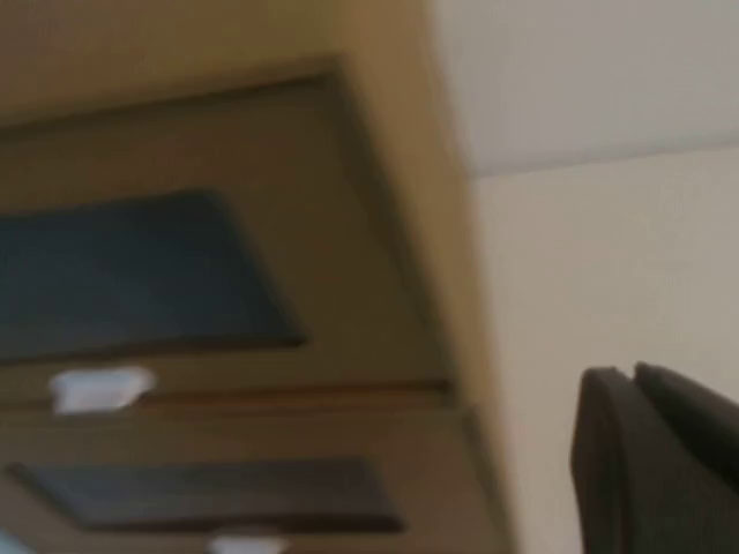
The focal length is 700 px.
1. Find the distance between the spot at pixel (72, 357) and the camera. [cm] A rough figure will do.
approx. 28 cm
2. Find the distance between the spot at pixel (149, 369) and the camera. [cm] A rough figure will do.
approx. 28 cm
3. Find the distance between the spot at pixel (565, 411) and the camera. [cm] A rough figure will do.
approx. 41 cm
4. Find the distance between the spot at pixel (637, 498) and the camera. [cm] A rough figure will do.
approx. 8 cm
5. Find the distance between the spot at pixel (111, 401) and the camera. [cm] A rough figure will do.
approx. 30 cm
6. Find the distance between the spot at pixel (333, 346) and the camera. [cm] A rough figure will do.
approx. 25 cm
